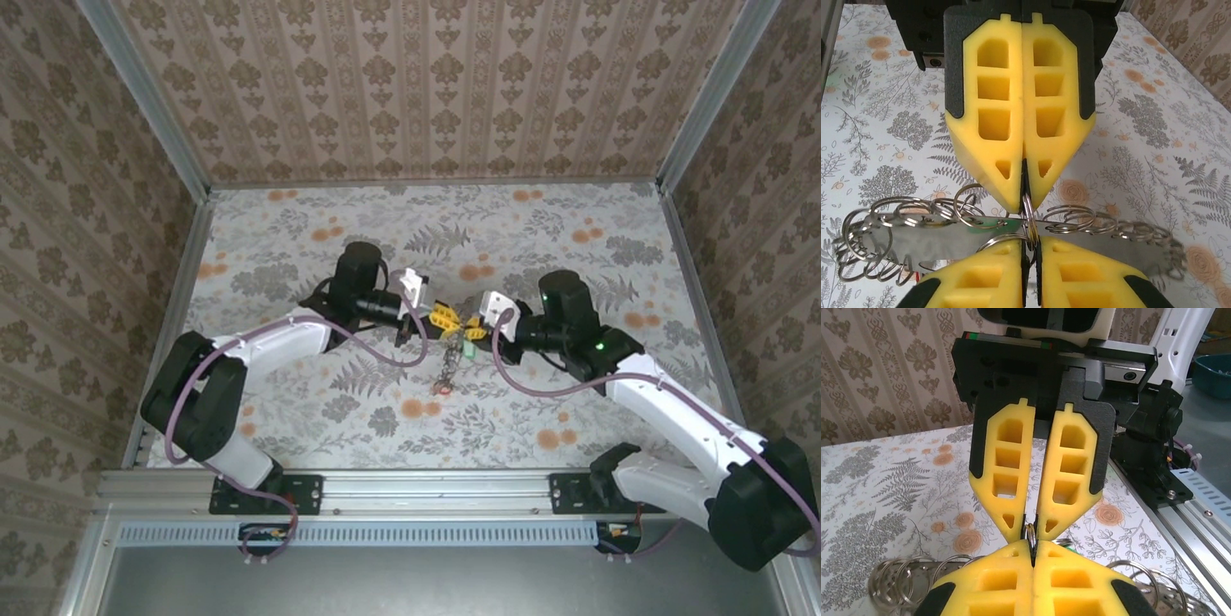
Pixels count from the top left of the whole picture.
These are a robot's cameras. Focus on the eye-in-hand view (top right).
The surface at (1130, 210) — depth? No need to be exact. Write numbers in words.
Three hundred twenty-six millimetres.

The surface at (909, 190) — depth? No need to be exact. Write numbers in words.
Two hundred ninety-five millimetres.

The surface at (821, 205) — depth? No need to be exact. Write numbers in words.
Two hundred sixty-eight millimetres.

The surface at (833, 149) — depth? No need to be exact. Write numbers in words.
Three hundred ten millimetres.

The surface at (1039, 150) — depth? No need to be exact. Write numbers in words.
Eighty-three millimetres.

